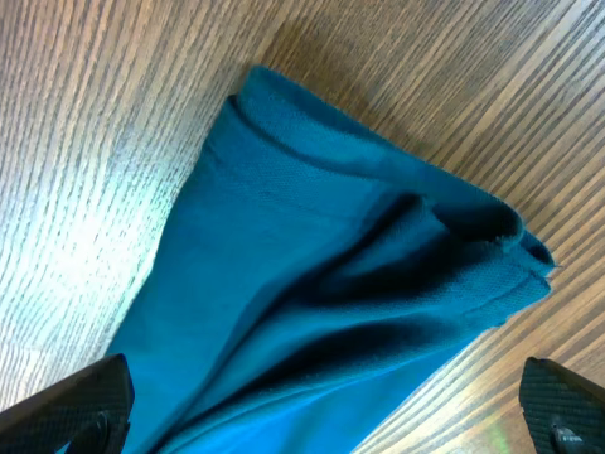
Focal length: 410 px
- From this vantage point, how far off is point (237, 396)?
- 22.4 centimetres
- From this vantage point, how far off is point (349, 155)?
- 14.8 centimetres
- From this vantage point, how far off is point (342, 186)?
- 15.4 centimetres
